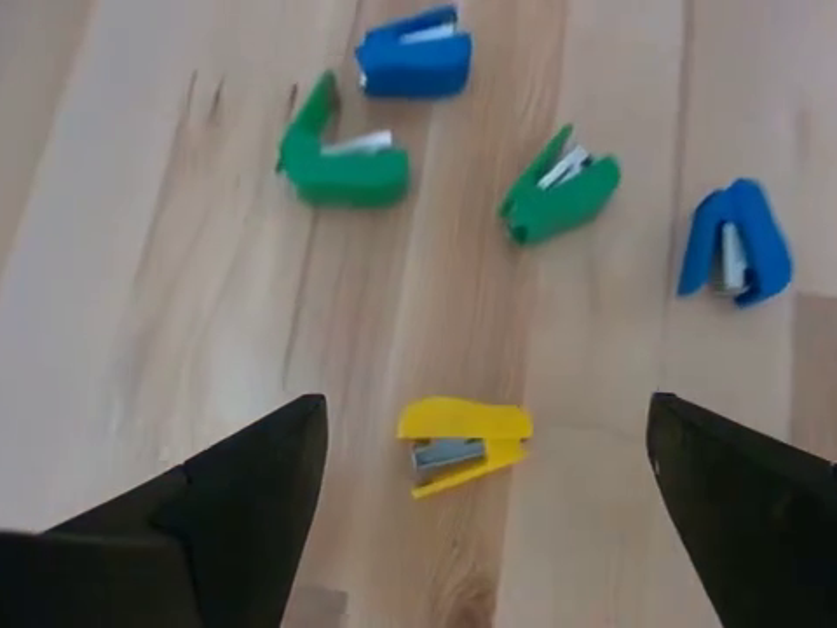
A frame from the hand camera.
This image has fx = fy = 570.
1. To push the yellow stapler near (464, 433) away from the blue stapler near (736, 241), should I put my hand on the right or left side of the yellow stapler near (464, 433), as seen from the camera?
right
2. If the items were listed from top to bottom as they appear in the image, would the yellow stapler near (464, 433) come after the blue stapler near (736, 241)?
yes
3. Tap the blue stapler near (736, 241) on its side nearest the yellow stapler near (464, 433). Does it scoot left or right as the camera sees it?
right
